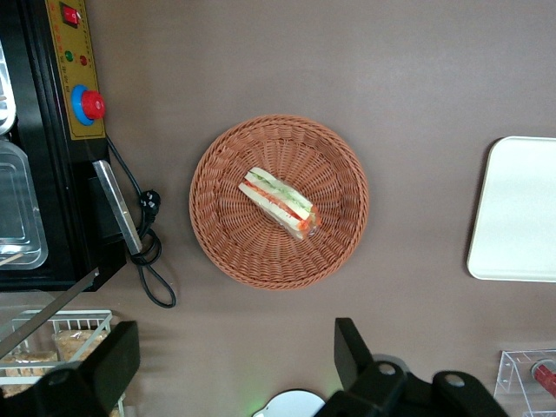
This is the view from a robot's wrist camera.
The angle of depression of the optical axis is 76 deg.
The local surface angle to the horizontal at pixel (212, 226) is 51 deg.
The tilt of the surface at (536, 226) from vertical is 90 deg.
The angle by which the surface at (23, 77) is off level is 1 deg.
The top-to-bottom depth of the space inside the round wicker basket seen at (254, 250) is 0.04 metres.
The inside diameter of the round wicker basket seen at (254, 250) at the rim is 0.28 metres.
